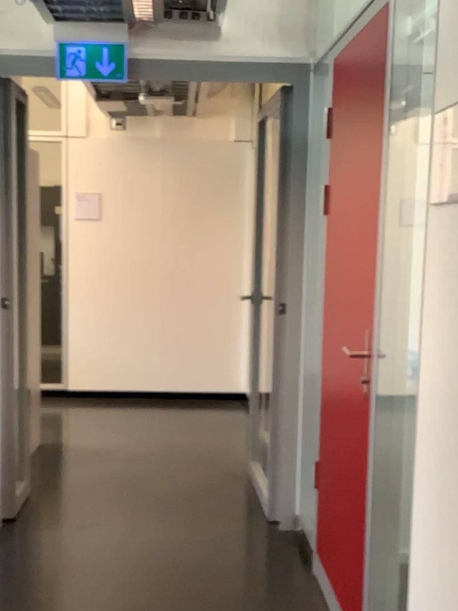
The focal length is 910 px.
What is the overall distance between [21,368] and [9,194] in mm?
920

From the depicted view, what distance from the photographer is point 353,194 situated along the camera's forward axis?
3243 millimetres

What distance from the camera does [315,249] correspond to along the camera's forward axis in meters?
3.71

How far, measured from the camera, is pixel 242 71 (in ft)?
13.7

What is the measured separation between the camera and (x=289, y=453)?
162 inches

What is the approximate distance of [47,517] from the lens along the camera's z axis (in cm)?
442

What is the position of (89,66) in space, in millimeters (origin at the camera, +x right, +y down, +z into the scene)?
(-630, -1079, 4161)

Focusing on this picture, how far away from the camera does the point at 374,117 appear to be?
3.04 metres

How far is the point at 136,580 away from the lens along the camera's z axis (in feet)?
12.0

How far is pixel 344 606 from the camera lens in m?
3.14

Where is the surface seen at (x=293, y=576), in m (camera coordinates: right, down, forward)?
(0.27, 1.12, 3.75)

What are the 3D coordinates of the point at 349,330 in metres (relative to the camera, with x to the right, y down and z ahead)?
(0.42, 0.09, 3.24)

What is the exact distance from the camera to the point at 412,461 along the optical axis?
7.60ft
